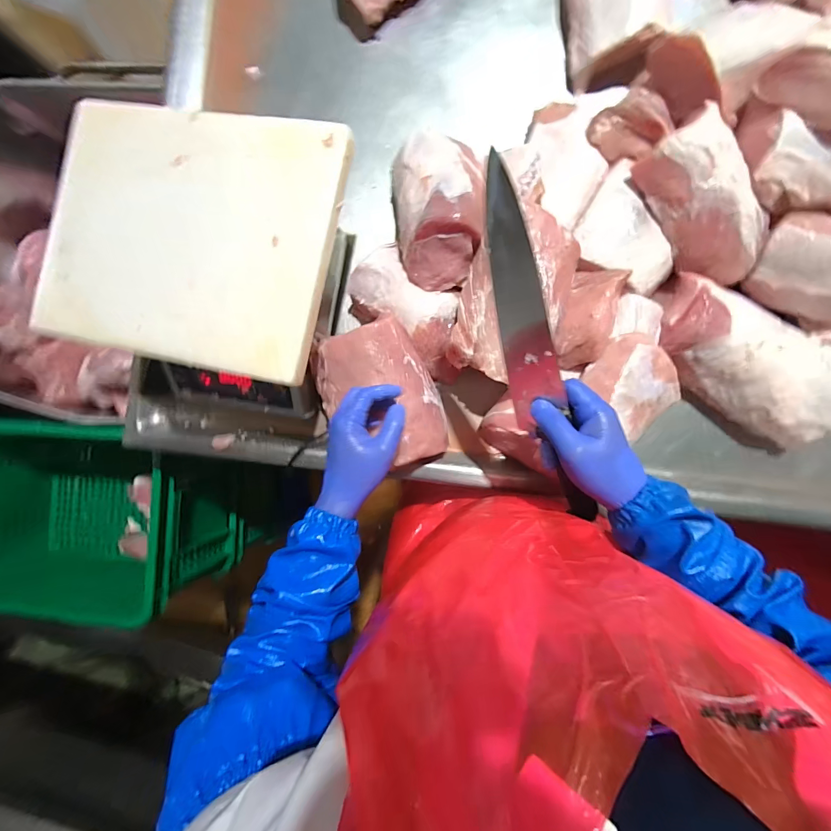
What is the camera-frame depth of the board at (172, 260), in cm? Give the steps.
Opposite edges: (54, 201), (330, 258)
Physical size parallel to the image plane ≈ 34.6 cm
Size in the image = sqrt((330 - 54)^2 + (258 - 201)^2) = 282 px
Focal length ≈ 380 px
Distance from the camera = focal length * physical size / size in the image = 380 * 34.6 / 282 = 46.6 cm
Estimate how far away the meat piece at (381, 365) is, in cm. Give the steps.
Opposite edges: (356, 328), (406, 465)
Physical size parallel to the image plane ≈ 19.3 cm
Size in the image = sqrt((406 - 356)^2 + (465 - 328)^2) = 146 px
Distance from the camera = focal length * physical size / size in the image = 380 * 19.3 / 146 = 50.2 cm
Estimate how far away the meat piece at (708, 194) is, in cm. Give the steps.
Opposite edges: (670, 133), (743, 280)
Physical size parallel to the image plane ≈ 19.1 cm
Size in the image = sqrt((743 - 670)^2 + (280 - 133)^2) = 164 px
Distance from the camera = focal length * physical size / size in the image = 380 * 19.1 / 164 = 44.3 cm
